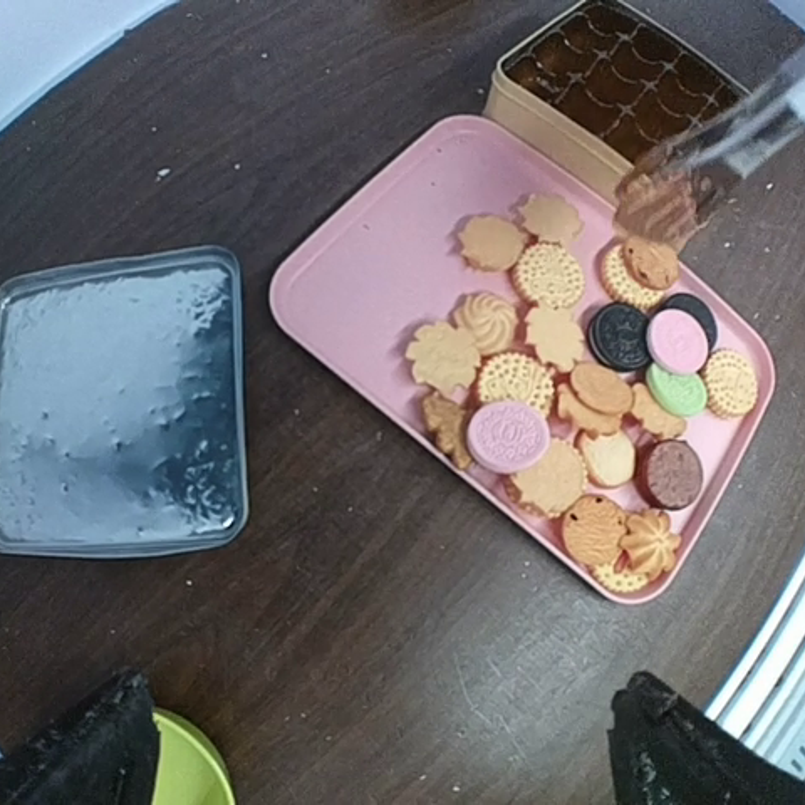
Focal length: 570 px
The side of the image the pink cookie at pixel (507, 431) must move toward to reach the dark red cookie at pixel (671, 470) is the right.
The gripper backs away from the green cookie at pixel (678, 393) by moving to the left.
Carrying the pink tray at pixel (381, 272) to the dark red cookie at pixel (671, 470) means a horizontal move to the right in the frame.
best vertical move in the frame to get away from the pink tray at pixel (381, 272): down
